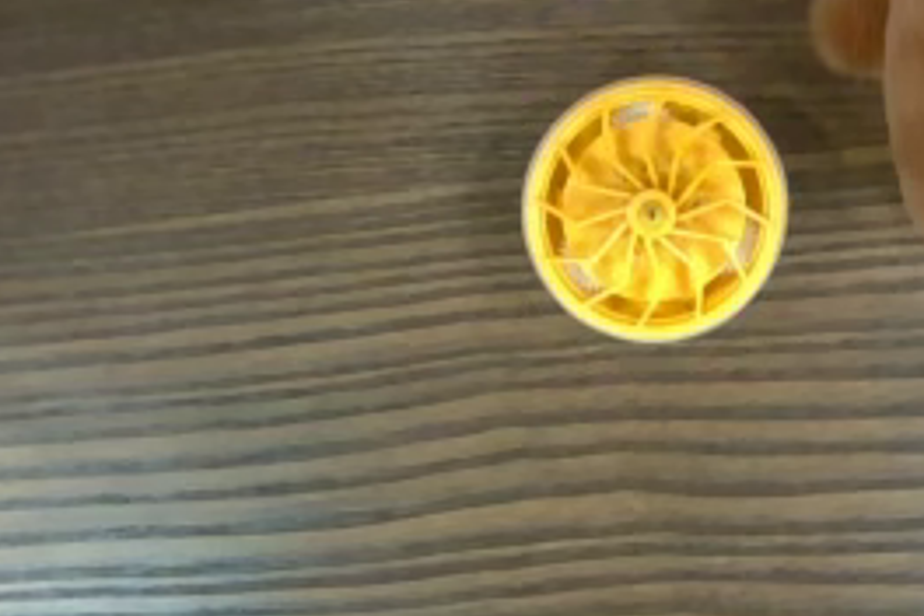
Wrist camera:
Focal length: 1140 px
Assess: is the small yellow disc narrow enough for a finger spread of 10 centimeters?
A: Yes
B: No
A
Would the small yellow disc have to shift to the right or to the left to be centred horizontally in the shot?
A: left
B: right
A
